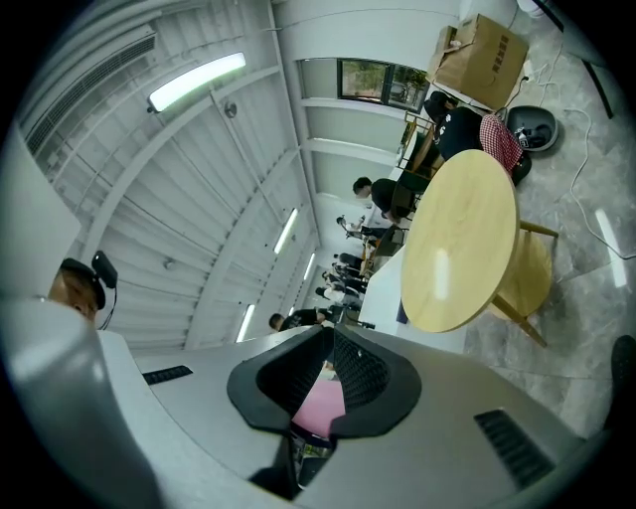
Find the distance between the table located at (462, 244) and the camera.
approx. 0.29 meters
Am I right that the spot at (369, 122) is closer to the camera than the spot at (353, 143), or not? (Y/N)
Y
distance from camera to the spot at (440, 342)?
approx. 0.47 meters
